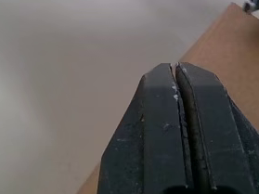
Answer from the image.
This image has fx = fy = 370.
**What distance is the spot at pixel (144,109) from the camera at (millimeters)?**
72

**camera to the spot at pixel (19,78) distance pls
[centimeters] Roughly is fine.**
15

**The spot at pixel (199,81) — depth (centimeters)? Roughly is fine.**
8

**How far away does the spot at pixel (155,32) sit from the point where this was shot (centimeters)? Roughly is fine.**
22

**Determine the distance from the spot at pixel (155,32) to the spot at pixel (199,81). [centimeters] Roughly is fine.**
15

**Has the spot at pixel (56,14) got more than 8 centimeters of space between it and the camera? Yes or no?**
yes

